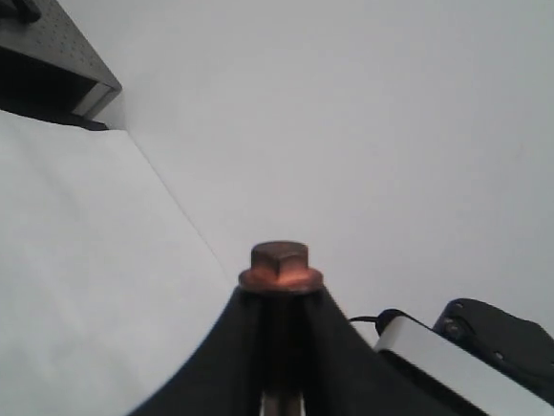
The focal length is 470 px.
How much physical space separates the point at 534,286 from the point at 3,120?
724mm

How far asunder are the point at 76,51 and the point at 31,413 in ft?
1.96

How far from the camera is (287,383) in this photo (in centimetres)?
11.1

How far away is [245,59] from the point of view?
2.490 feet

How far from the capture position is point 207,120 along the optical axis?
78.8 cm

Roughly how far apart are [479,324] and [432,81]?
0.53m

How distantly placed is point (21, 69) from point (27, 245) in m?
0.29

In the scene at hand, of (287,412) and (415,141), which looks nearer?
(287,412)

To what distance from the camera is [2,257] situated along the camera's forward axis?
0.42 metres

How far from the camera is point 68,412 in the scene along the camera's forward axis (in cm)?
37.3

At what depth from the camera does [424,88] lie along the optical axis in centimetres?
68.8

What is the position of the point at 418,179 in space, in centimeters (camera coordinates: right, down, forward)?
(21.0, -4.3, 70.1)

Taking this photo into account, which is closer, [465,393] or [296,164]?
[465,393]

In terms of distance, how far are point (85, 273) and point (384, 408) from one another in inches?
18.99

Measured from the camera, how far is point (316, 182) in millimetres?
743

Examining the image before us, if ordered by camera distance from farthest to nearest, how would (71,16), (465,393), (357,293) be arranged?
(71,16)
(357,293)
(465,393)

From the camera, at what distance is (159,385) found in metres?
0.48

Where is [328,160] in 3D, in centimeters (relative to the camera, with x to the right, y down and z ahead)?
(8.0, -7.5, 73.5)

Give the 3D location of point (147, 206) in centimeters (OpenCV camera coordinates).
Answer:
(-19.7, -0.3, 71.8)

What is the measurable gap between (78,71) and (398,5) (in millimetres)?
489

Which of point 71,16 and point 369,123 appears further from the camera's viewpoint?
point 71,16

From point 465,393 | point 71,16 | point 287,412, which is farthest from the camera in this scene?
point 71,16

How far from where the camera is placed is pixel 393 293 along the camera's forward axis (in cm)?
72.2
